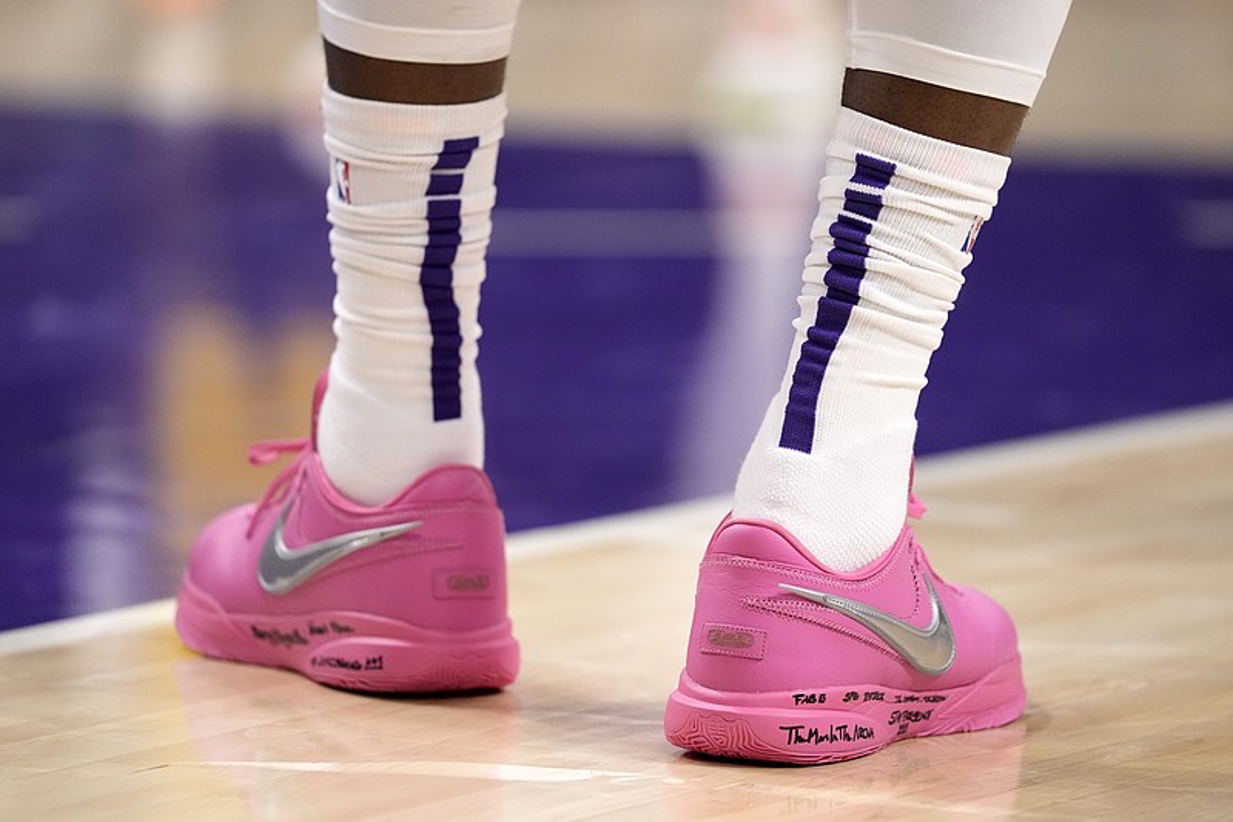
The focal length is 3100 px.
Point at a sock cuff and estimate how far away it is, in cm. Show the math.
Pixel: (407, 124)
Edges: (325, 124), (504, 122)
Apparent size = sqrt((504 - 325)^2 + (124 - 122)^2) = 179 px
Real size ≈ 9.3 cm
Depth = focal length * real size / apparent size = 3100 * 9.3 / 179 = 161.1 cm
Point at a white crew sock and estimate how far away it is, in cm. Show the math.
Pixel: (868, 336)
Edges: (813, 549), (919, 138)
Apparent size = sqrt((919 - 813)^2 + (549 - 138)^2) = 424 px
Real size ≈ 20.4 cm
Depth = focal length * real size / apparent size = 3100 * 20.4 / 424 = 149.2 cm
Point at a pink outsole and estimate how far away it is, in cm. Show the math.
Pixel: (834, 722)
Edges: (665, 731), (1022, 704)
Apparent size = sqrt((1022 - 665)^2 + (731 - 704)^2) = 358 px
Real size ≈ 17.3 cm
Depth = focal length * real size / apparent size = 3100 * 17.3 / 358 = 149.8 cm
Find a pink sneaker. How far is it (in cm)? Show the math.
Pixel: (834, 653)
Edges: (689, 650), (1016, 659)
Apparent size = sqrt((1016 - 689)^2 + (659 - 650)^2) = 327 px
Real size ≈ 15.7 cm
Depth = focal length * real size / apparent size = 3100 * 15.7 / 327 = 148.8 cm
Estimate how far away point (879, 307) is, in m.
1.477
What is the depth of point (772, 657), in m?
1.474
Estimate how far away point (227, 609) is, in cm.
169.9
